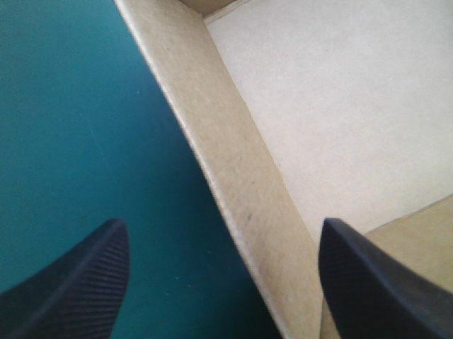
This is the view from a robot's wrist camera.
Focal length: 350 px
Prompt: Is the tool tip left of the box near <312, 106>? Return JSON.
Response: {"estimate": true}

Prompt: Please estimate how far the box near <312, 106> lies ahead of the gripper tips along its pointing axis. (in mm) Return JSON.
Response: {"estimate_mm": 128}

